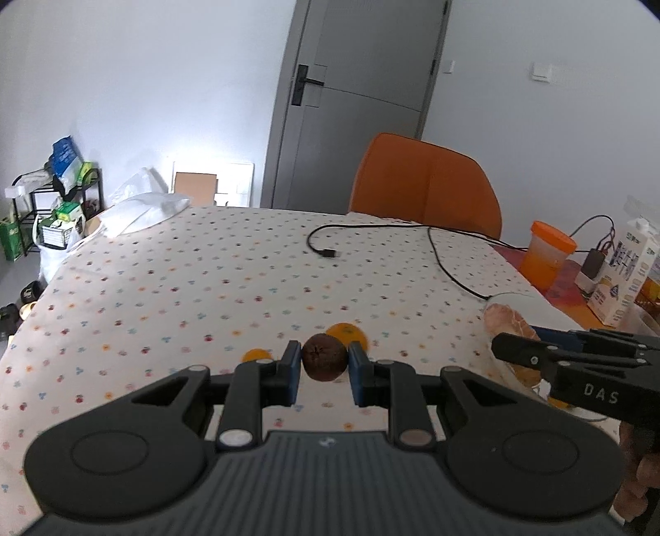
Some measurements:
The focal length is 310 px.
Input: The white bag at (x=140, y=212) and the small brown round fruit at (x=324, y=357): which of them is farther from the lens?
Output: In terms of distance to the camera, between the white bag at (x=140, y=212) and the small brown round fruit at (x=324, y=357) the larger belongs to the white bag.
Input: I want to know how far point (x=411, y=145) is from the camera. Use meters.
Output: In camera coordinates, point (x=411, y=145) has a depth of 0.757 m.
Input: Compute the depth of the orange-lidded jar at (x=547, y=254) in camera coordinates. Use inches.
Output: Seen from the camera, the orange-lidded jar at (x=547, y=254) lies at a depth of 17.7 in.
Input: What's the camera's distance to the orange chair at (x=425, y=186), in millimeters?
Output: Measured from the camera, the orange chair at (x=425, y=186) is 791 mm away.
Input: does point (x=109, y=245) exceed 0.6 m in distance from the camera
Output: no
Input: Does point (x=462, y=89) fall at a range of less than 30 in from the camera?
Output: no
